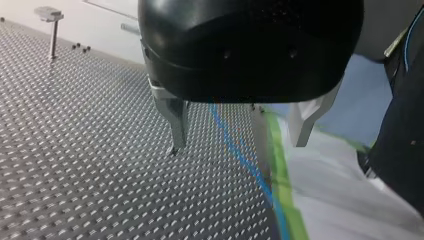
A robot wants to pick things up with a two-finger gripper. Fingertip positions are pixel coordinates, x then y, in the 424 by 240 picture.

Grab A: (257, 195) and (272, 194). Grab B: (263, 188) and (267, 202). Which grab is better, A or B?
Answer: A

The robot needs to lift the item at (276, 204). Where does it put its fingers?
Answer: [[255, 199], [279, 197]]

